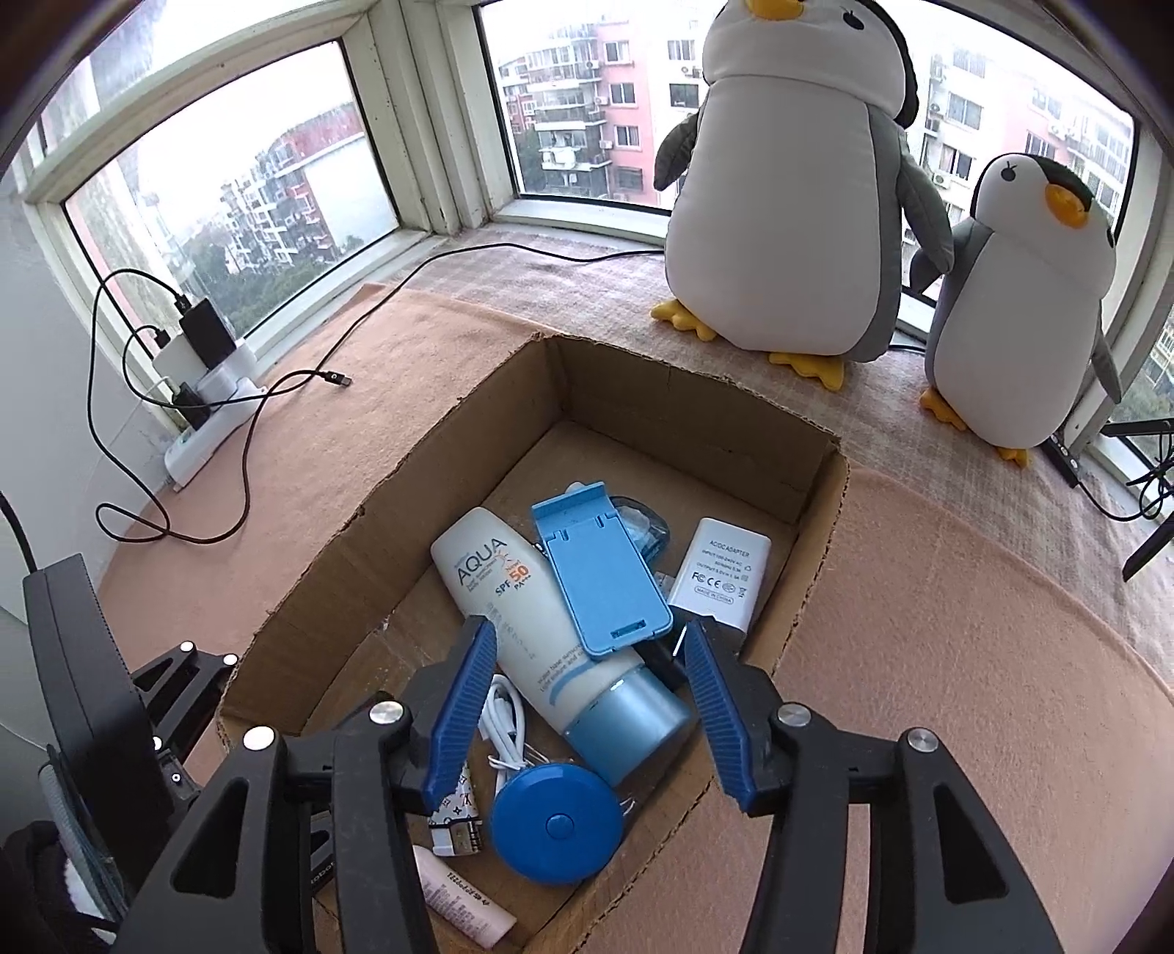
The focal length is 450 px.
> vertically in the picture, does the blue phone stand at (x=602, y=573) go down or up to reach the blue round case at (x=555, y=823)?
down
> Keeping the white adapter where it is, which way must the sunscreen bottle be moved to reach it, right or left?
right
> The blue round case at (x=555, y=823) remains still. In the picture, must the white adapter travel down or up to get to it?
down
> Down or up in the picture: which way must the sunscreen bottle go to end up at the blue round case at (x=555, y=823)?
down
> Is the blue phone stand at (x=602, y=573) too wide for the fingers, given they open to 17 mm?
yep
